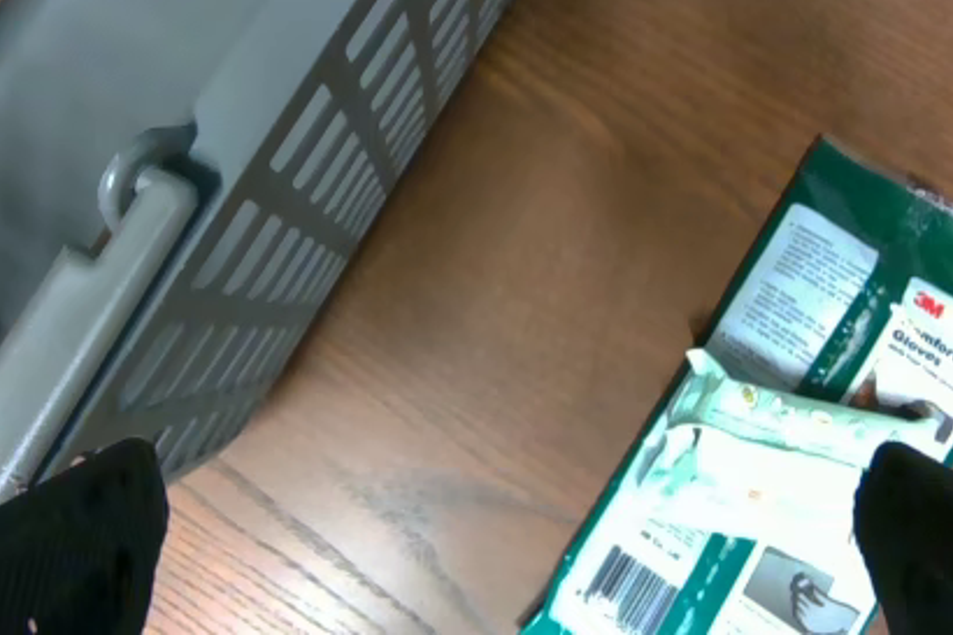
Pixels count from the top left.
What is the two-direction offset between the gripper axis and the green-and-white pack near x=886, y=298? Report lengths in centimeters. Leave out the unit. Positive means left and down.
-19.4, +13.3

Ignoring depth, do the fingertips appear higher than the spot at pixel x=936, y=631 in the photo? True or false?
true

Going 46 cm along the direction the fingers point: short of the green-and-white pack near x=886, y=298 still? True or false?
false

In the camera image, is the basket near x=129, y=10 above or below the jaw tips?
above

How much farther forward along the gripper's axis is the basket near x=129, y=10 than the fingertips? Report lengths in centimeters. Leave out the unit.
34.8

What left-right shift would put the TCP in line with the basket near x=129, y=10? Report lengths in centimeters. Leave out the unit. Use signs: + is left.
+20.6

